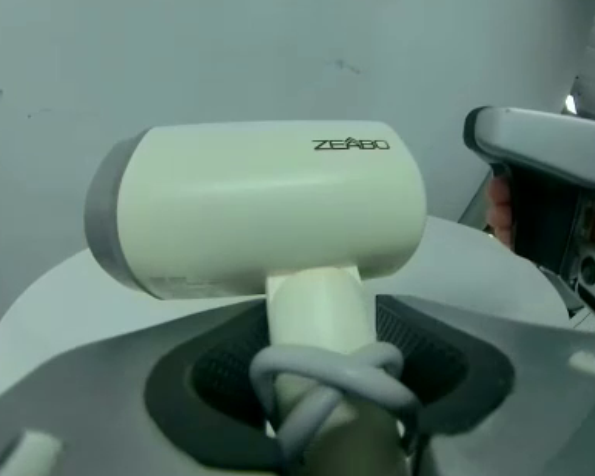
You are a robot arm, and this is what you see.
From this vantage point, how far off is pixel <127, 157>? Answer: 79 mm
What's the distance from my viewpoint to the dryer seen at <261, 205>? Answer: 77 mm
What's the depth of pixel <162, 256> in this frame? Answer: 82 mm
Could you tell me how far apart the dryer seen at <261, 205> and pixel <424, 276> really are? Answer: 454 mm
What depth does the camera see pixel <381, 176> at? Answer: 79 mm
